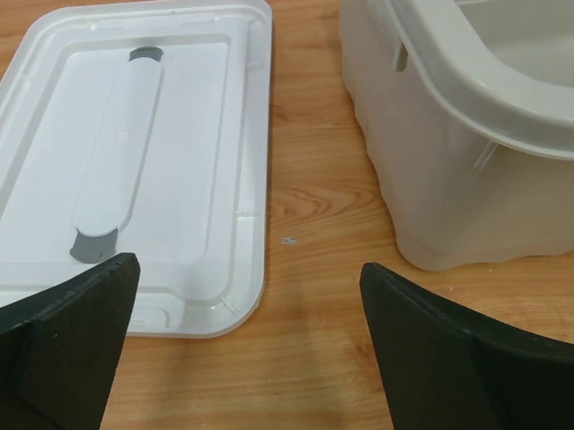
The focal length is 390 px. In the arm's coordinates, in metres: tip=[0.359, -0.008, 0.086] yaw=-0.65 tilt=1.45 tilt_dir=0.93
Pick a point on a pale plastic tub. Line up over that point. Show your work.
Pale plastic tub: at (485, 80)
Spot straight below the gripper: (266, 325)
Gap right in the image ≈ 0.065 m
Gap up in the image ≈ 0.012 m
Image right, in the arm's axes = (cos(yaw), sin(yaw)) = (cos(-0.65), sin(-0.65)) = (0.796, -0.605)
Image up, in the arm's axes = (-sin(yaw), cos(yaw)) = (0.605, 0.796)
Move = gap right * image right + gap up * image up = 0.065 * (0.796, -0.605) + 0.012 * (0.605, 0.796) = (0.059, -0.030) m
New position = tip + move = (0.359, -0.008) + (0.059, -0.030) = (0.418, -0.038) m
Distance to move = sqrt(0.059^2 + (-0.030)^2) = 0.066 m
Already lined up (within 0.02 m)? 0.066 >= 0.02, so no
